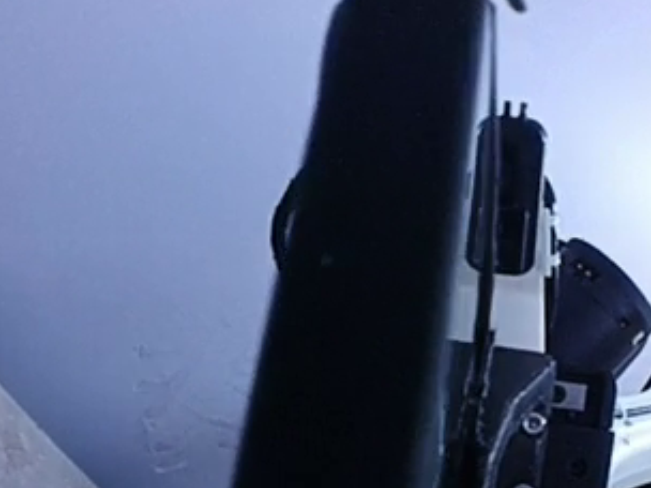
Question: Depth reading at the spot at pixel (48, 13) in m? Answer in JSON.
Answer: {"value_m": 0.741}

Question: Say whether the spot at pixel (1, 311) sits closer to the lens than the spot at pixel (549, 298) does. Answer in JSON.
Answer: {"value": false}

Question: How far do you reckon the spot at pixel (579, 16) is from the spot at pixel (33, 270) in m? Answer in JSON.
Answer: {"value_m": 0.614}

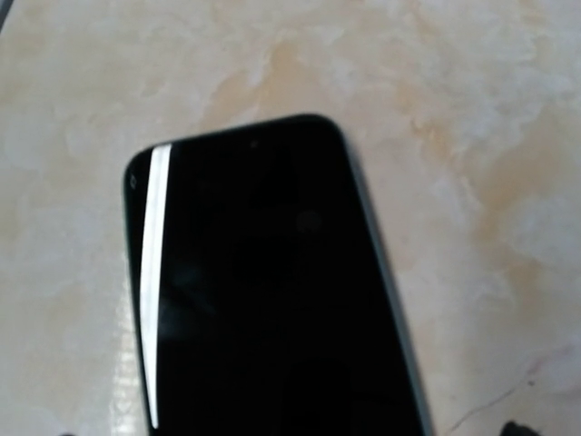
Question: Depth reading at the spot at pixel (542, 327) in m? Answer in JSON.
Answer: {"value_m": 0.126}

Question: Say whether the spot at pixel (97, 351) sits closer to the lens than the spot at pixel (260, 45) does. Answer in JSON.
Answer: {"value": true}

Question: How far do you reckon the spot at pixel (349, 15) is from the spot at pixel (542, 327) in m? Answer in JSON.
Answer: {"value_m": 0.134}

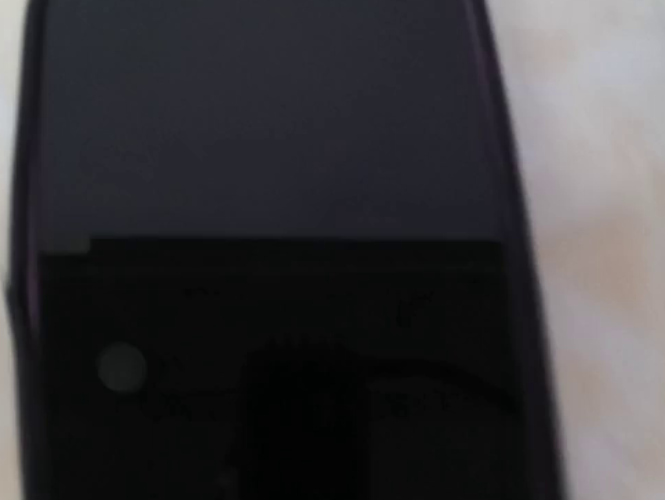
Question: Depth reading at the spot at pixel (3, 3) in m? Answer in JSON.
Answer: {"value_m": 0.121}

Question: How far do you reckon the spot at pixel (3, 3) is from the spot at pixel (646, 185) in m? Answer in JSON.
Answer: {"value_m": 0.123}

